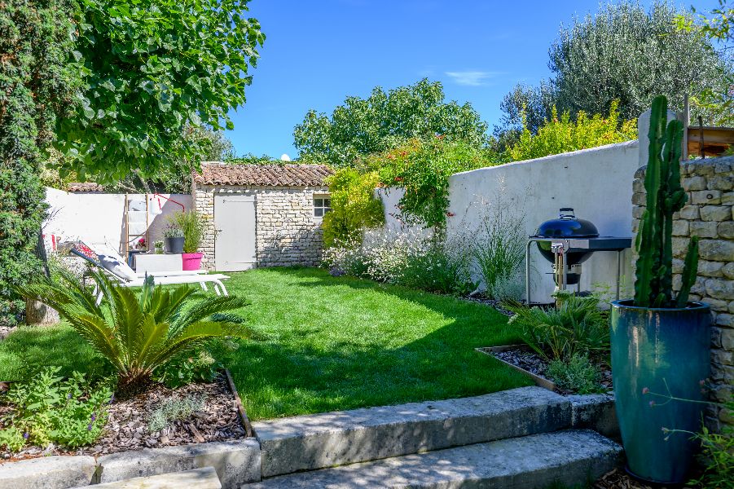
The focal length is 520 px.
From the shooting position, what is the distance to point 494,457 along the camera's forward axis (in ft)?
10.9

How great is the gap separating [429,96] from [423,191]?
907 inches

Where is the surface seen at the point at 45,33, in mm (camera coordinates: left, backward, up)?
(2663, -4340, 1743)

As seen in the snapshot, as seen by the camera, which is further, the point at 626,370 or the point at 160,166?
the point at 160,166

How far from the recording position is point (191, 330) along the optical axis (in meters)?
3.75

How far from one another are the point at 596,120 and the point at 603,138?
0.82m

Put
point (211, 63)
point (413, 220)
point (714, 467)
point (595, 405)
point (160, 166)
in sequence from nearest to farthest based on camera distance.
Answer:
point (714, 467) → point (595, 405) → point (211, 63) → point (160, 166) → point (413, 220)

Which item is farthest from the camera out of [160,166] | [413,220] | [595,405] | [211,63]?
[413,220]

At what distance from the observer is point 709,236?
3.42 m

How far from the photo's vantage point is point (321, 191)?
52.9 ft

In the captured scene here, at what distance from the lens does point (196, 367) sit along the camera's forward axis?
409cm

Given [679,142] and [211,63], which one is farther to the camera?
[211,63]

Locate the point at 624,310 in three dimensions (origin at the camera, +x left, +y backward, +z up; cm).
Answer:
(-162, -330, -41)

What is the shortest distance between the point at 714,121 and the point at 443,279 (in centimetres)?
757

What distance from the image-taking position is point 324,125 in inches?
1267

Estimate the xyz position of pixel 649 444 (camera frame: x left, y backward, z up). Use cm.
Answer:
(-174, -324, -123)

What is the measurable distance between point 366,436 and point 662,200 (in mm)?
2392

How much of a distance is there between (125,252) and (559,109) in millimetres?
14945

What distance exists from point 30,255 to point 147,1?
10.8 ft

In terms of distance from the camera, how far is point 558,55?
18.3 meters

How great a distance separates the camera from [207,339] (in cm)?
411

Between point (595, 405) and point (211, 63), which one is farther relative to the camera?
point (211, 63)

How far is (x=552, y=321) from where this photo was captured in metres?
4.81
